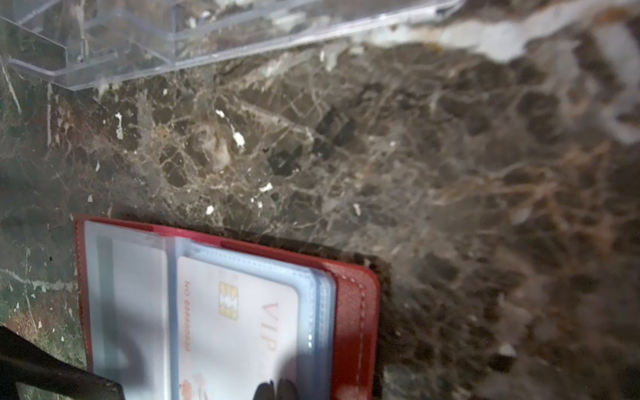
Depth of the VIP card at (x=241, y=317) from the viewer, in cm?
9.9 cm

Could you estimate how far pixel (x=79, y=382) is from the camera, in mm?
113 mm

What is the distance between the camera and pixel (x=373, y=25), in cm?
8.5 cm

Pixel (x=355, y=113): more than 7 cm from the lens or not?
yes

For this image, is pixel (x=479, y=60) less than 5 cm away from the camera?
no

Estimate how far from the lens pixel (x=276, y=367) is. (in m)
0.093 m

